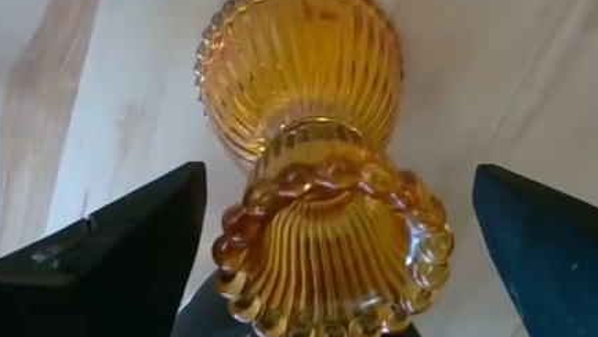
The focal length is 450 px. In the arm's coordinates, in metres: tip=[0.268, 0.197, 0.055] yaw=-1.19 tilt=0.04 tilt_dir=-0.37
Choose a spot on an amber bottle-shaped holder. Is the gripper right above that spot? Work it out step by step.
Amber bottle-shaped holder: at (304, 86)
Going straight down, the gripper lands at: (345, 182)
Gap right in the picture ≈ -0.009 m
Gap up in the picture ≈ 0.020 m
Picture right, in the arm's axes = (cos(yaw), sin(yaw)) = (cos(-1.19), sin(-1.19)) = (0.372, -0.928)
Picture up, in the arm's axes = (-sin(yaw), cos(yaw)) = (0.928, 0.372)
Move = gap right × picture right + gap up × picture up = -0.009 × (0.372, -0.928) + 0.020 × (0.928, 0.372) = (0.015, 0.016) m
Goal = tip + move = (0.268, 0.197) + (0.015, 0.016) = (0.283, 0.213) m
Distance to move = √(0.015² + 0.016²) = 0.022 m
Lined up (within 0.02 m)? 0.022 ≥ 0.02, so no
